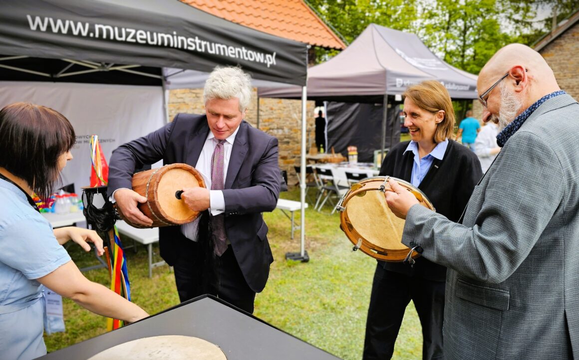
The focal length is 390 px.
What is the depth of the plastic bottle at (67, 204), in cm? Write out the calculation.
Edge pixels: (68, 193), (67, 212)
Real size: about 21.4 cm
Size in the image = sqrt((68 - 67)^2 + (212 - 193)^2) = 19 px
Distance = focal length * real size / size in the image = 390 * 21.4 / 19 = 439.3 cm
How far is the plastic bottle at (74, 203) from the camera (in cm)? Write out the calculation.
Edge pixels: (73, 193), (75, 212)
Real size: about 21.8 cm
Size in the image = sqrt((75 - 73)^2 + (212 - 193)^2) = 19 px
Distance = focal length * real size / size in the image = 390 * 21.8 / 19 = 447.5 cm
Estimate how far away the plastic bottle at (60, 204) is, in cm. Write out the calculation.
Edge pixels: (59, 195), (59, 213)
Real size: about 20.3 cm
Size in the image = 213 - 195 = 18 px
Distance = focal length * real size / size in the image = 390 * 20.3 / 18 = 439.8 cm
